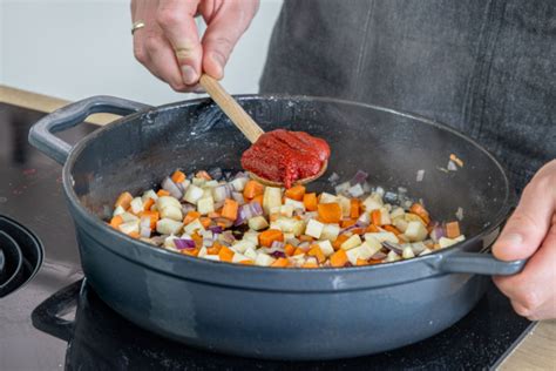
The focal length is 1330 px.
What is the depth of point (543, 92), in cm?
102.4
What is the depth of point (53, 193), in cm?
99.5
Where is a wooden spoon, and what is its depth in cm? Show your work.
Pixel: (244, 123)
Edges: (201, 75), (300, 183)
Size in the image = √((300 − 201)² + (183 − 75)²) = 147 px
Physical size ≈ 10.5 cm
Depth = focal length × physical size / size in the image = 1330 × 10.5 / 147 = 95.0 cm
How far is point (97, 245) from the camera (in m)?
0.801
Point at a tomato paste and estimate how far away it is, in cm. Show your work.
Pixel: (286, 156)
Edges: (242, 160), (329, 153)
Size in the image = √((329 − 242)² + (160 − 153)²) = 87 px
Physical size ≈ 6.2 cm
Depth = focal length × physical size / size in the image = 1330 × 6.2 / 87 = 94.8 cm
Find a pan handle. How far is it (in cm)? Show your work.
Pixel: (73, 120)
Edges: (31, 143), (149, 106)
Size in the image = √((149 − 31)² + (143 − 106)²) = 124 px
Physical size ≈ 8.6 cm
Depth = focal length × physical size / size in the image = 1330 × 8.6 / 124 = 92.2 cm
